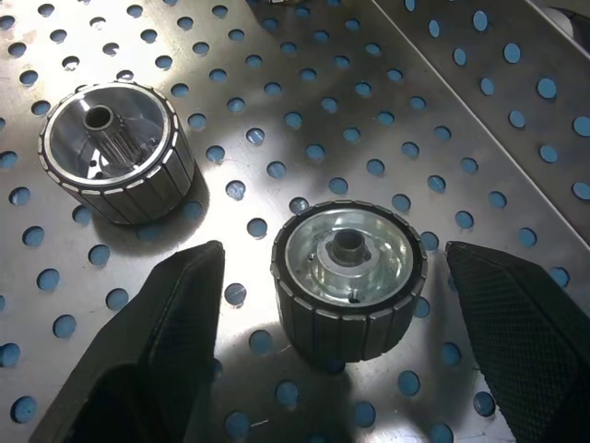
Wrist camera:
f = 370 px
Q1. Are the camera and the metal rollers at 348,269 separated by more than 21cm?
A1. no

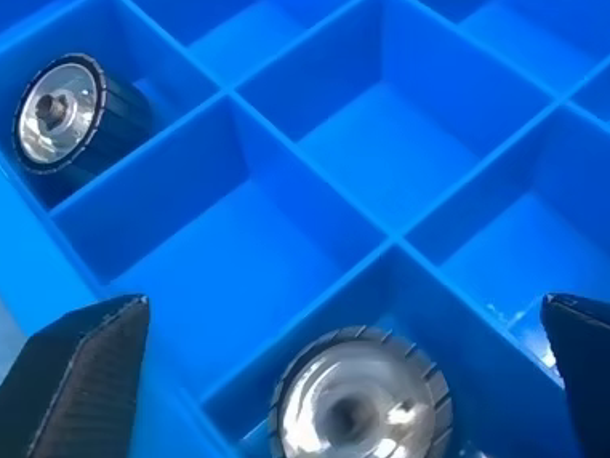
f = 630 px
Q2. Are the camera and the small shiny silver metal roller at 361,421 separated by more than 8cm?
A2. yes

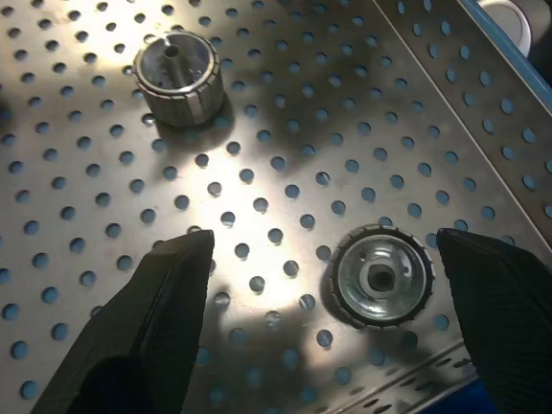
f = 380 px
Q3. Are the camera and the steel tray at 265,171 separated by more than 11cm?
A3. yes

